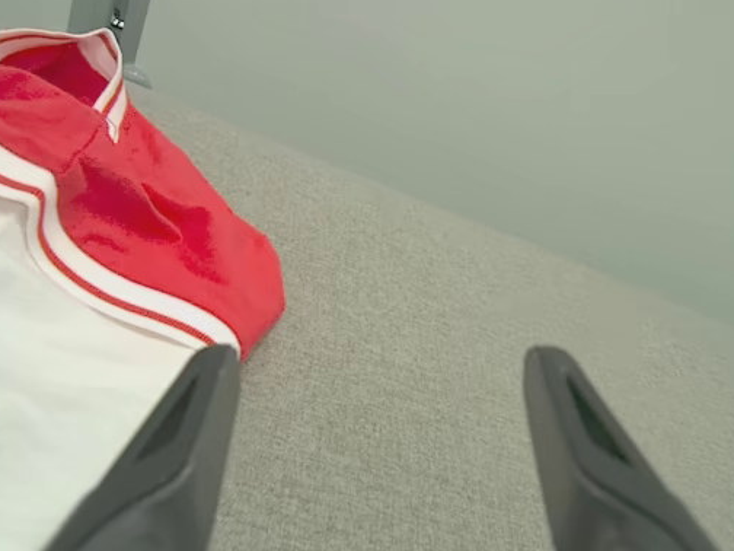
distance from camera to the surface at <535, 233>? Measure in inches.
30.4 in
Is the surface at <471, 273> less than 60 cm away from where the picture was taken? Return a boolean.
True
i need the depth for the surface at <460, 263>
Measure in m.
0.385 m
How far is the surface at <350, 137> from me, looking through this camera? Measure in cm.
71.5 cm
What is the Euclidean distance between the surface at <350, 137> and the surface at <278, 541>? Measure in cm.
55.4 cm
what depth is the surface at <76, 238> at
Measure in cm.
22.7 cm
